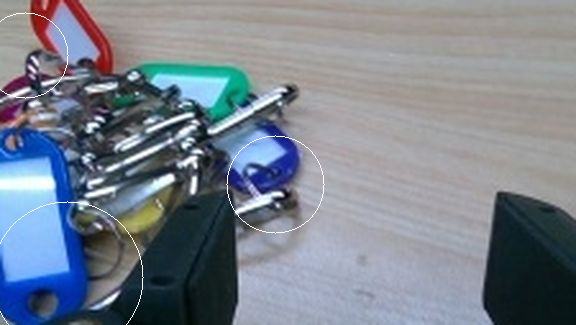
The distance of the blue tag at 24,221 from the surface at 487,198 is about 0.115 m.
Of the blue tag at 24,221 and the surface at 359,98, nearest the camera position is the blue tag at 24,221.
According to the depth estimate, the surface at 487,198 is 0.144 m from the camera.
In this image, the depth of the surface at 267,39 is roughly 0.197 m.
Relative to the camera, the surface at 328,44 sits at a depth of 0.192 m.
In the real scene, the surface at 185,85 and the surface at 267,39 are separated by 0.039 m, point to point.
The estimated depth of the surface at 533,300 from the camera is 0.082 m.
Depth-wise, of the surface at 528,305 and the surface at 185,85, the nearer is the surface at 528,305.
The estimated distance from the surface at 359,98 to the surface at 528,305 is 0.100 m.
